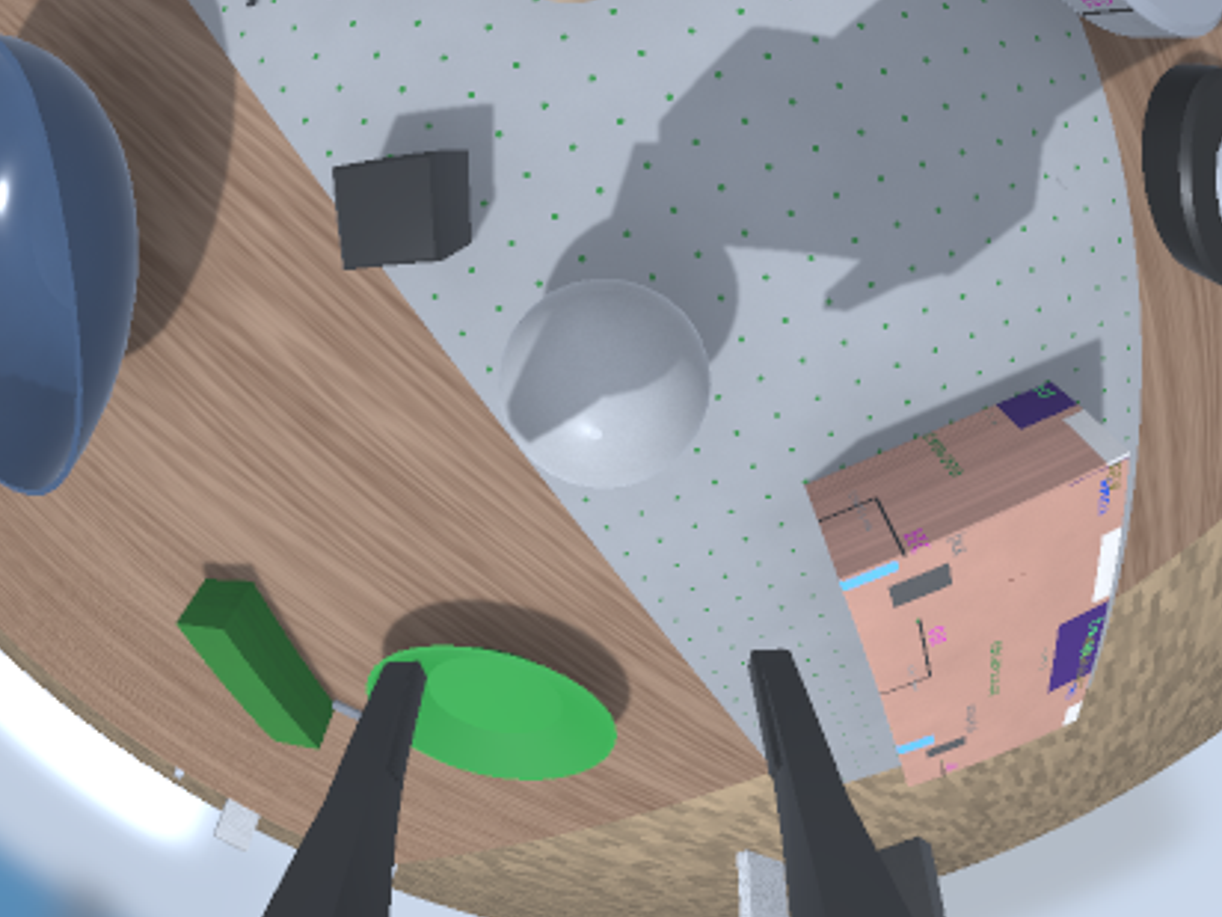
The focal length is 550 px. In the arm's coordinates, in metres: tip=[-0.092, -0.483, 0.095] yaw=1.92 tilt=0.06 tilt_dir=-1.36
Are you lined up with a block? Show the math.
Block: pixel (401, 209)
Spot straight below the gripper: (603, 485)
Offset right in the image: about -0.047 m
Offset up in the image: about 0.079 m
Image right, in the arm's axes = (cos(yaw), sin(yaw)) = (cos(1.92), sin(1.92)) = (-0.342, 0.940)
Image up, in the arm's axes = (-sin(yaw), cos(yaw)) = (-0.940, -0.342)
Move = offset right * image right + offset up * image up = -0.047 * (-0.342, 0.940) + 0.079 * (-0.940, -0.342) = (-0.058, -0.071) m
Target = tip + move = (-0.092, -0.483) + (-0.058, -0.071) = (-0.150, -0.554) m
Length of the move = sqrt((-0.058)^2 + (-0.071)^2) = 0.092 m
Lined up (within 0.02 m)? 0.092 >= 0.02, so no
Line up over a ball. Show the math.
Ball: pixel (603, 384)
Spot straight below the gripper: (603, 485)
Offset right in the image: about 0.003 m
Offset up in the image: about 0.037 m
Image right, in the arm's axes = (cos(yaw), sin(yaw)) = (cos(1.92), sin(1.92)) = (-0.342, 0.940)
Image up, in the arm's axes = (-sin(yaw), cos(yaw)) = (-0.940, -0.342)
Move = offset right * image right + offset up * image up = 0.003 * (-0.342, 0.940) + 0.037 * (-0.940, -0.342) = (-0.036, -0.010) m
Target = tip + move = (-0.092, -0.483) + (-0.036, -0.010) = (-0.128, -0.493) m
Length of the move = sqrt((-0.036)^2 + (-0.010)^2) = 0.037 m
Lined up to begin with (within 0.02 m)? 0.037 >= 0.02, so no
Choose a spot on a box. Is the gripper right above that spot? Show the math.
Box: pixel (980, 574)
Spot straight below the gripper: (603, 485)
Offset right in the image: about 0.121 m
Offset up in the image: about -0.025 m
Image right, in the arm's axes = (cos(yaw), sin(yaw)) = (cos(1.92), sin(1.92)) = (-0.342, 0.940)
Image up, in the arm's axes = (-sin(yaw), cos(yaw)) = (-0.940, -0.342)
Move = offset right * image right + offset up * image up = 0.121 * (-0.342, 0.940) + (-0.025) * (-0.940, -0.342) = (-0.018, 0.122) m
Target = tip + move = (-0.092, -0.483) + (-0.018, 0.122) = (-0.110, -0.361) m
Length of the move = sqrt((-0.018)^2 + 0.122^2) = 0.123 m
Lined up (within 0.02 m)? 0.123 >= 0.02, so no
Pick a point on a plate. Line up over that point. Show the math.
Plate: pixel (505, 713)
Spot straight below the gripper: (603, 485)
Offset right in the image: about -0.073 m
Offset up in the image: about -0.185 m
Image right, in the arm's axes = (cos(yaw), sin(yaw)) = (cos(1.92), sin(1.92)) = (-0.342, 0.940)
Image up, in the arm's axes = (-sin(yaw), cos(yaw)) = (-0.940, -0.342)
Move = offset right * image right + offset up * image up = -0.073 * (-0.342, 0.940) + (-0.185) * (-0.940, -0.342) = (0.199, -0.005) m
Target = tip + move = (-0.092, -0.483) + (0.199, -0.005) = (0.107, -0.488) m
Length of the move = sqrt(0.199^2 + (-0.005)^2) = 0.199 m
Lined up to begin with (within 0.02 m)? 0.199 >= 0.02, so no
